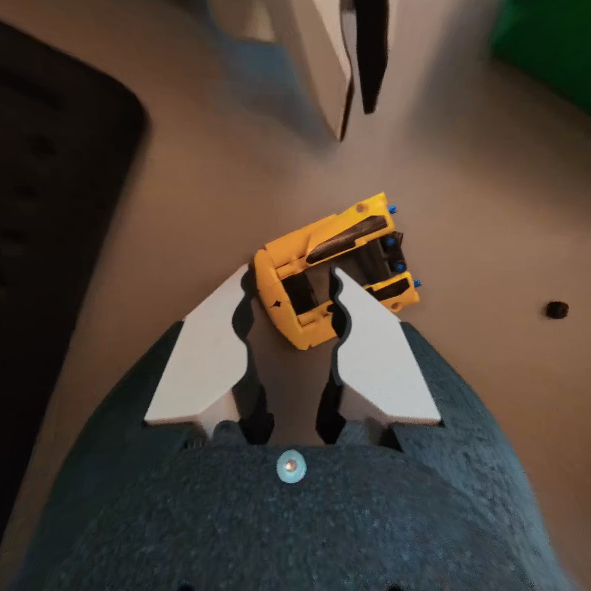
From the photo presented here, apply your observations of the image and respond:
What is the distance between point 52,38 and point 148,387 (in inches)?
7.22

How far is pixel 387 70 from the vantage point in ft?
0.506

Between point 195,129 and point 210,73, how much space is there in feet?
0.103

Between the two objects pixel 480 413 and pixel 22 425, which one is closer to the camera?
pixel 480 413

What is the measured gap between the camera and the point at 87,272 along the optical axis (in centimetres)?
13.5

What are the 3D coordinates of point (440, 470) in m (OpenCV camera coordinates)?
(0.030, 0.037, 0.052)

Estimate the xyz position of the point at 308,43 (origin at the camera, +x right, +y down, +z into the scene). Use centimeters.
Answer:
(0.5, -9.0, 8.8)

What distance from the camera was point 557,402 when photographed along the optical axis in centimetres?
20.4

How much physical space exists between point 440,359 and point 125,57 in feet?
0.675

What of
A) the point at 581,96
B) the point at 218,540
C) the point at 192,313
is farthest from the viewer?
the point at 581,96

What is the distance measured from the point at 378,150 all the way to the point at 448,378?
5.74 inches

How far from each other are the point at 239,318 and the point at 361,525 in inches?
2.86

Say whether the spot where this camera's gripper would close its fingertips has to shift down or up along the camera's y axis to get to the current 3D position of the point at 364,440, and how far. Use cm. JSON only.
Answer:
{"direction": "down", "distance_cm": 4.8}

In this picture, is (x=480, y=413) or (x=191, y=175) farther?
(x=191, y=175)

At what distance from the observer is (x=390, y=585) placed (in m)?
0.037

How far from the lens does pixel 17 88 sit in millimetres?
109

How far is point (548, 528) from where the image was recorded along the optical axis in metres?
0.219

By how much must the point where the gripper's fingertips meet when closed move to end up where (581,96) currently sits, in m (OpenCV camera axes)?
(0.194, -0.119, 0.015)

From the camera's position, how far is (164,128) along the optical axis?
5.41 inches

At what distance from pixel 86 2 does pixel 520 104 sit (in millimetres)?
265

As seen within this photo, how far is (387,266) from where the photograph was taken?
145 millimetres

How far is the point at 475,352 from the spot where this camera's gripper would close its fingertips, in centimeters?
15.2

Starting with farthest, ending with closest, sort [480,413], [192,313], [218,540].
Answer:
[192,313] → [480,413] → [218,540]

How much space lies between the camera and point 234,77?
14.1 cm

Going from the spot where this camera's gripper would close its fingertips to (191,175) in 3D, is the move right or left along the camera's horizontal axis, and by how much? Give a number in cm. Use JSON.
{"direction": "left", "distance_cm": 5.9}

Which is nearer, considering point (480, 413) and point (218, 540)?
point (218, 540)

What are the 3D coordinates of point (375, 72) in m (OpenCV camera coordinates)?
(0.038, -0.106, 0.118)
